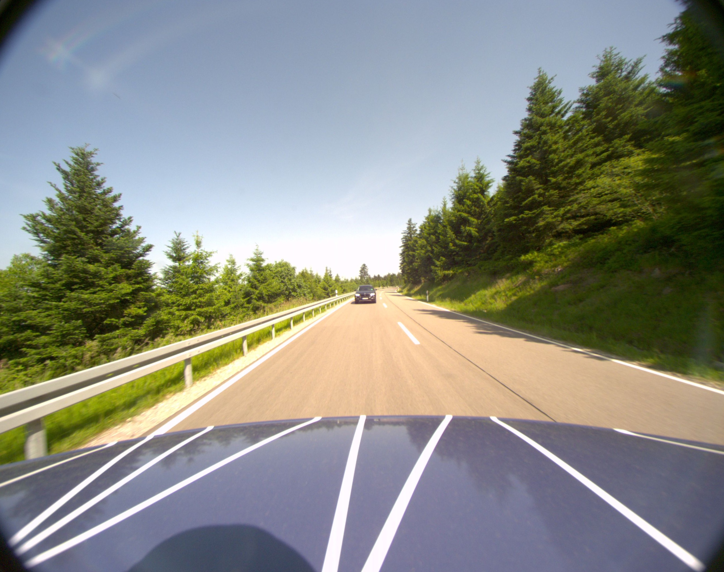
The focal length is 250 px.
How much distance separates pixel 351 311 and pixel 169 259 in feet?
54.2

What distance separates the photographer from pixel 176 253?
70.6 ft

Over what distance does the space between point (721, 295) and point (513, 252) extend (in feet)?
54.1

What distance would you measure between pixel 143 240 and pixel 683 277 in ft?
68.5

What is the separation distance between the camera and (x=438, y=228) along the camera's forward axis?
3443 cm

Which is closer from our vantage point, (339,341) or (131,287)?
(339,341)

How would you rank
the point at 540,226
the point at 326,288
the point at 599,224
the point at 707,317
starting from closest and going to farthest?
the point at 707,317 < the point at 540,226 < the point at 599,224 < the point at 326,288

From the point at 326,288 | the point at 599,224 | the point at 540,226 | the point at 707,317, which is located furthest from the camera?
the point at 326,288

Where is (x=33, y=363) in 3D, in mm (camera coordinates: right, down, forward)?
(-10290, 2316, 7941)

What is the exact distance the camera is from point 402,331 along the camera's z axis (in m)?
9.73

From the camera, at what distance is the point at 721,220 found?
596 centimetres

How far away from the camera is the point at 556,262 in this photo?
14.2 metres

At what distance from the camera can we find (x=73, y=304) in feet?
31.2

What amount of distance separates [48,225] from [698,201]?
21.5 meters

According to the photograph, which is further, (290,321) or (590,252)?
(590,252)

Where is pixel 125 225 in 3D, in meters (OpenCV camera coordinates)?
(-11.11, -2.95, 11.87)

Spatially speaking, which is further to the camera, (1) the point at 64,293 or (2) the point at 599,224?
(2) the point at 599,224

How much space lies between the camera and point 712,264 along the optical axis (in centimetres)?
688

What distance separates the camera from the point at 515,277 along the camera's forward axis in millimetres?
16441

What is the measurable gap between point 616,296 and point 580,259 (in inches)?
147

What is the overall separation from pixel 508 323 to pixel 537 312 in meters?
1.89

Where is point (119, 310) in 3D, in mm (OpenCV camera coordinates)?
(-9995, 896, 10438)

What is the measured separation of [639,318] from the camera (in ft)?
23.8
